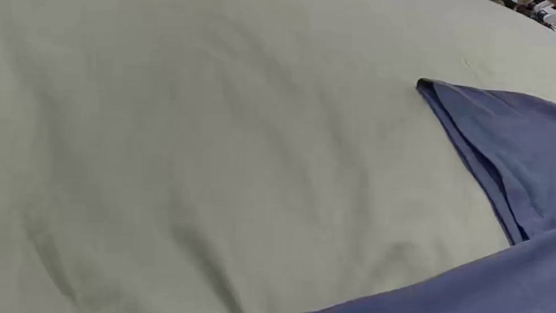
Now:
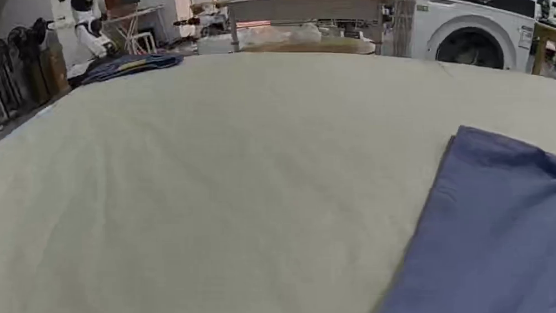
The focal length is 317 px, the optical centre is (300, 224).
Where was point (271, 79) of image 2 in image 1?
out of view
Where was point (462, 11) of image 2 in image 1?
out of view
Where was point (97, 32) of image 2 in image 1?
out of view
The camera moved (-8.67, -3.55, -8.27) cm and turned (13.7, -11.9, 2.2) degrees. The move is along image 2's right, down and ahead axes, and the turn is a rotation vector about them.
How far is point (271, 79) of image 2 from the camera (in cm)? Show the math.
Match in image 1: out of view, so can't triangulate
Depth by eye ≈ 58.5 cm
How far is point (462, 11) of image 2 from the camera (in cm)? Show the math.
Match in image 1: out of view, so can't triangulate
Depth by eye ≈ 103.2 cm
